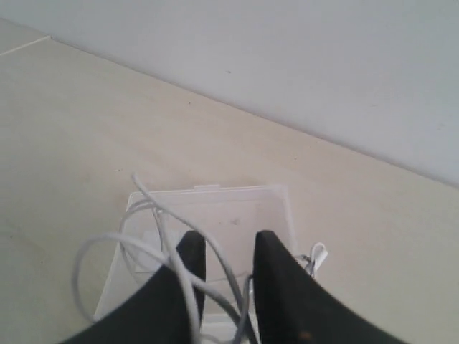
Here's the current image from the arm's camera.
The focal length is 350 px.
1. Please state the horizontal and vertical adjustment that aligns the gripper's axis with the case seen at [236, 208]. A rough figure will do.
right 0.01 metres, down 0.05 metres
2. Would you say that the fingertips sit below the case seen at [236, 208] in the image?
yes
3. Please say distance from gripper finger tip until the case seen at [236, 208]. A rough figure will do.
0.13 metres
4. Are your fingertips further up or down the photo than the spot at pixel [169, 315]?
up
